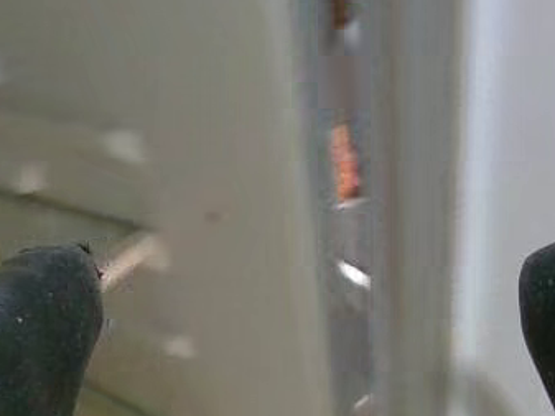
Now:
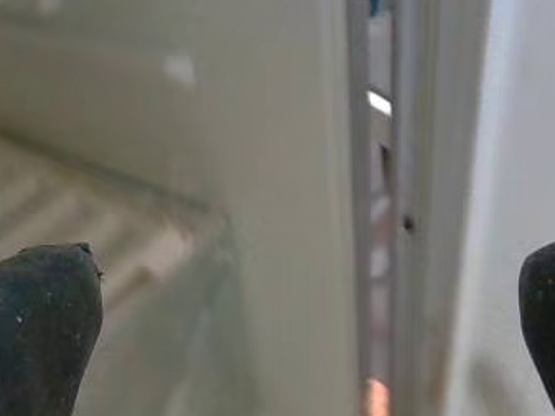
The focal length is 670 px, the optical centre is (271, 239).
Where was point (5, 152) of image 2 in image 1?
hidden
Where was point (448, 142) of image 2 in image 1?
out of view
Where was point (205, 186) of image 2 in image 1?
out of view
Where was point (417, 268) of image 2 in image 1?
out of view
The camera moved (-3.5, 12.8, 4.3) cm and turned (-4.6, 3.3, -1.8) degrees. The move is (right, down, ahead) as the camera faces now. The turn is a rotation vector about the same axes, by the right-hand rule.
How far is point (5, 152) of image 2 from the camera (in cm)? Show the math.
In image 1: hidden, so can't triangulate
Depth ~ 45.7 cm
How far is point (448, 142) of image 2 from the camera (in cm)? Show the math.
In image 1: out of view, so can't triangulate
Depth ~ 33.0 cm
